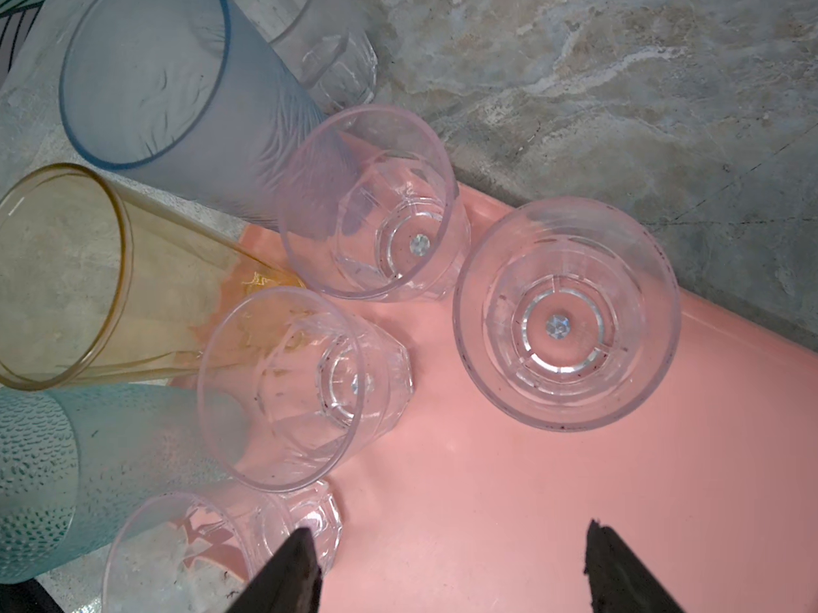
### How should I move, left or right, to get my gripper in line with the frosted tumbler @ 225,104?
left

### How far must I push the gripper forward so the fingertips line up with the frosted tumbler @ 225,104? (Unit: inches)
4.9

